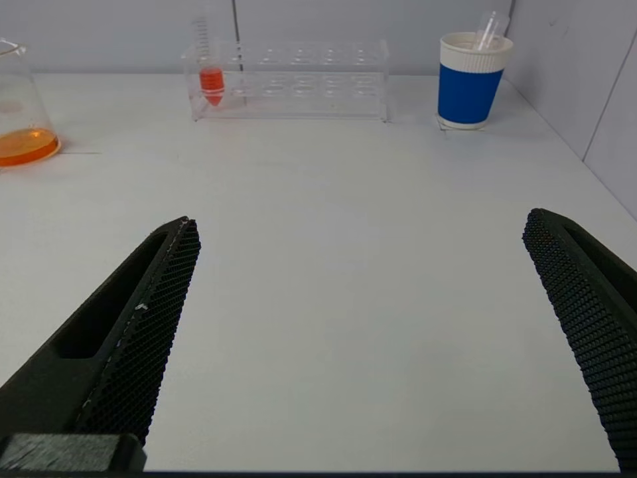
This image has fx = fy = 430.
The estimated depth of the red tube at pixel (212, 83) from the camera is 515 millimetres.
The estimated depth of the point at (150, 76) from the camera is 656 millimetres.
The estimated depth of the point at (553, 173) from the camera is 423 millimetres.
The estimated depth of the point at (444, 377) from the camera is 244 millimetres.
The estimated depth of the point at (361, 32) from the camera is 638 millimetres.
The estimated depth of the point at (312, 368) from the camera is 251 millimetres.
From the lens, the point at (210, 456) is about 211 millimetres away.
